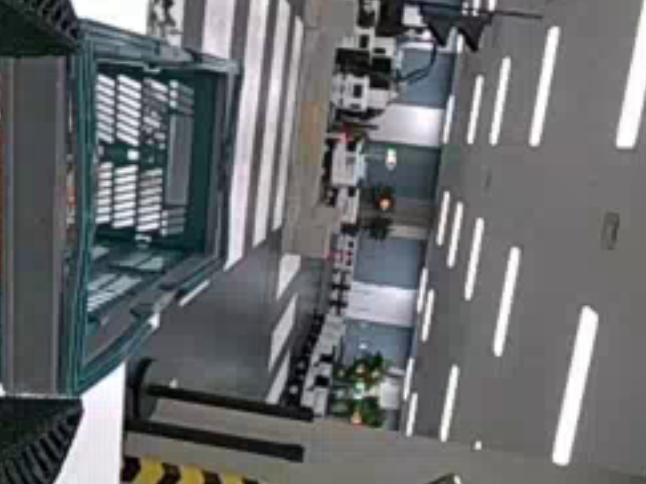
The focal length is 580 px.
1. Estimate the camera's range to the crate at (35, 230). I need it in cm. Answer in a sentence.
Looking through the camera, the crate at (35, 230) is about 27.9 centimeters away.
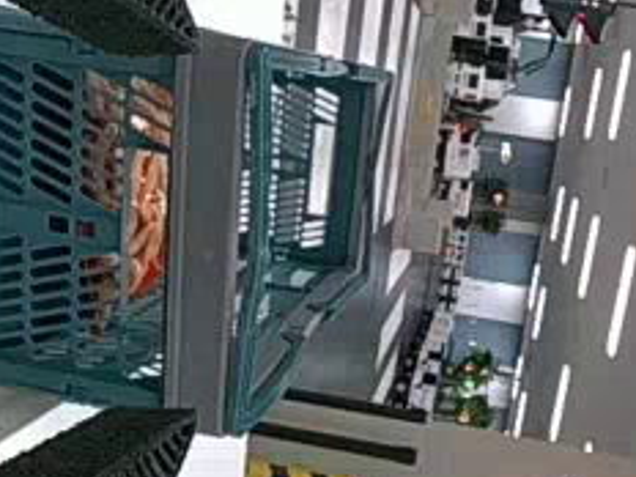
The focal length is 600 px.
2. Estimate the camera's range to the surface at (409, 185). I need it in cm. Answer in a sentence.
Looking through the camera, the surface at (409, 185) is about 688.0 centimeters away.
